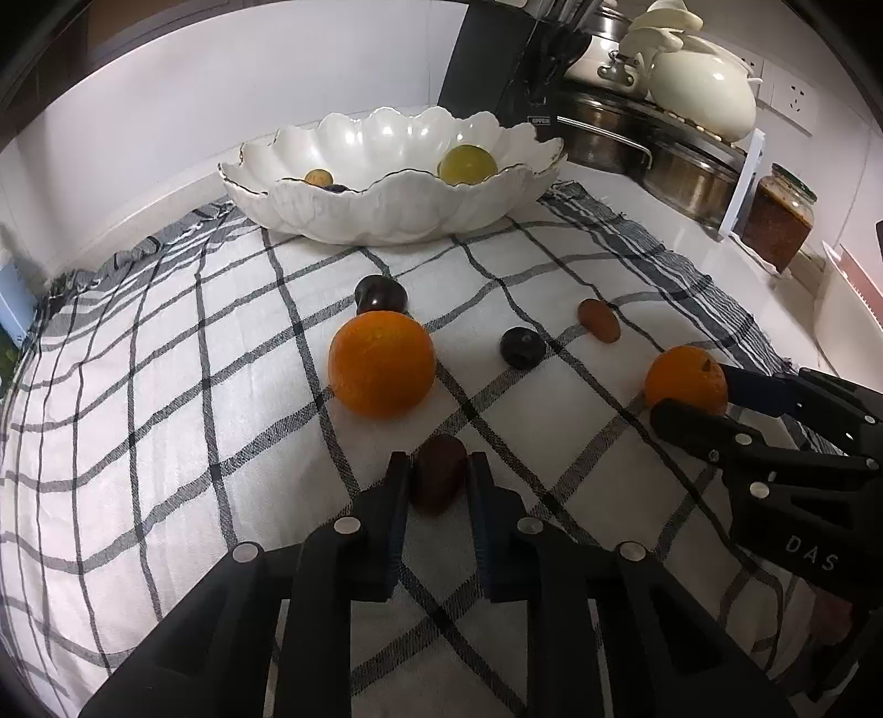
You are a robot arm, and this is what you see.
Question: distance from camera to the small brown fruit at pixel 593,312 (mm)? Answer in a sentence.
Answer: Along the camera's viewing axis, the small brown fruit at pixel 593,312 is 175 millimeters out.

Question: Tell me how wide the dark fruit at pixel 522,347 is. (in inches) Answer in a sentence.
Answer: To grasp the dark fruit at pixel 522,347, the gripper must open about 0.9 inches.

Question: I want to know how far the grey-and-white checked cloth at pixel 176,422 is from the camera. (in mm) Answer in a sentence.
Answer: From the viewpoint of this photo, the grey-and-white checked cloth at pixel 176,422 is 136 millimeters away.

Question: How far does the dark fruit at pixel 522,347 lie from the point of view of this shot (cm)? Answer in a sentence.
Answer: In camera coordinates, the dark fruit at pixel 522,347 has a depth of 15.7 centimeters.

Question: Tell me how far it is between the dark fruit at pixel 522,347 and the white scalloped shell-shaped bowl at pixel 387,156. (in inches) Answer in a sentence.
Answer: Going straight from the dark fruit at pixel 522,347 to the white scalloped shell-shaped bowl at pixel 387,156 covers 11.8 inches.

